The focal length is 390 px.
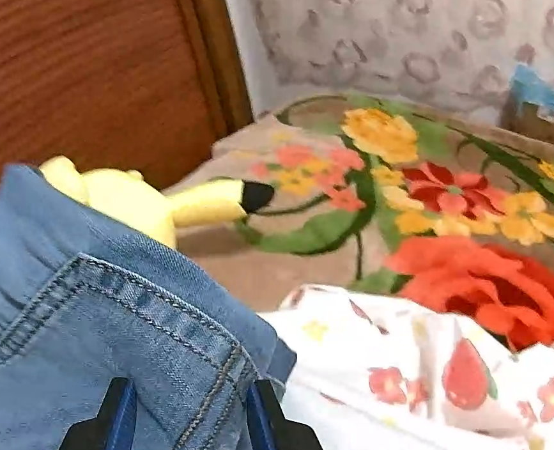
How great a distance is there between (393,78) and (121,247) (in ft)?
5.270

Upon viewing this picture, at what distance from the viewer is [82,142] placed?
637 millimetres

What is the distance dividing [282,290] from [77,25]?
0.569m

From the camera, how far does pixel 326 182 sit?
30.17 inches

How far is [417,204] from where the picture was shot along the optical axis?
709 mm

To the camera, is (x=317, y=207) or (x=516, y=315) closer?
(x=516, y=315)

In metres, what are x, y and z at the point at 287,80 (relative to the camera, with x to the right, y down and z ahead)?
(0.071, -0.672, 1.764)

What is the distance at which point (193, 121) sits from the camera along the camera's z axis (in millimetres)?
895

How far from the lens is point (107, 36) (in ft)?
2.089

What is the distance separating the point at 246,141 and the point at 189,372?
32.90 inches

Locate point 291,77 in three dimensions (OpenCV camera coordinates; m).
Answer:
(0.091, -0.679, 1.739)

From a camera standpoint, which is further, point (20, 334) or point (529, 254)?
point (529, 254)

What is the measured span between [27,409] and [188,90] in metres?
0.846

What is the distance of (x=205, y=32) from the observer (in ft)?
3.174

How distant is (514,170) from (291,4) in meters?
1.161

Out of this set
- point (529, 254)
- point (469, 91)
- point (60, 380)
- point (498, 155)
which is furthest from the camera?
point (469, 91)

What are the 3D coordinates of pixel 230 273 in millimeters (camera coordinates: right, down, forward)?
(-70, 73, 586)

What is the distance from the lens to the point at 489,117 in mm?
1385

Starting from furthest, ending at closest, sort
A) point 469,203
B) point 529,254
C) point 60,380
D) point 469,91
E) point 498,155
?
point 469,91 → point 498,155 → point 469,203 → point 529,254 → point 60,380

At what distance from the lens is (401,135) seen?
89.6cm

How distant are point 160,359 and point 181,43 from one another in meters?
0.844

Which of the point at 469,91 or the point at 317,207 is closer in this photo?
the point at 317,207

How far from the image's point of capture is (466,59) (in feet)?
4.288
